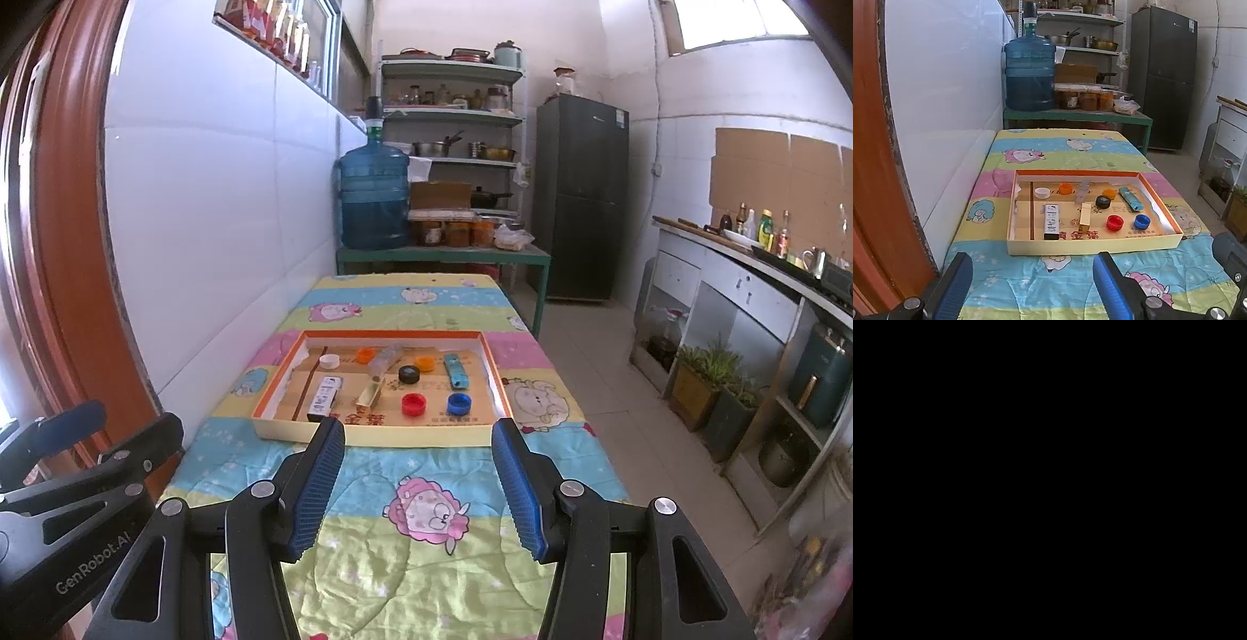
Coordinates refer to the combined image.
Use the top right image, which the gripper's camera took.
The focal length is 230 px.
How far away does the dark fridge seen at column 1162, row 77 sit from the point where this was shot? Use a full sentence. The dark fridge seen at column 1162, row 77 appears at a camera distance of 1.966m.
Determine the distance from the black cap seen at column 1103, row 201 to the dark fridge seen at column 1162, row 77. Use a full sentence. The distance from the black cap seen at column 1103, row 201 to the dark fridge seen at column 1162, row 77 is 2.011m.
distance the shallow cardboard tray seen at column 1167, row 216 and the white cap seen at column 1042, row 192
Use a full sentence. A straight line from the shallow cardboard tray seen at column 1167, row 216 to the white cap seen at column 1042, row 192 would be 0.255m long.
Say which is nearer to the lens: the blue cap seen at column 1142, row 221 or the teal tube seen at column 1129, row 198. Use a full sentence. Of the blue cap seen at column 1142, row 221 and the teal tube seen at column 1129, row 198, the shallower in depth is the blue cap.
How far away does the black cap seen at column 1103, row 201 sit from the point where this was shot? Use a full sentence. From where the picture was taken, the black cap seen at column 1103, row 201 is about 0.448m away.
Estimate the distance between the camera and the red cap seen at column 1114, row 222. Use a full sentence. The photo places the red cap seen at column 1114, row 222 at a depth of 0.410m.
Hey, which is nearer the camera, the white cap seen at column 1042, row 192 or the gold box seen at column 1085, row 219? Use a full sentence. From the camera's viewpoint, the closer of the white cap seen at column 1042, row 192 and the gold box seen at column 1085, row 219 is the gold box.
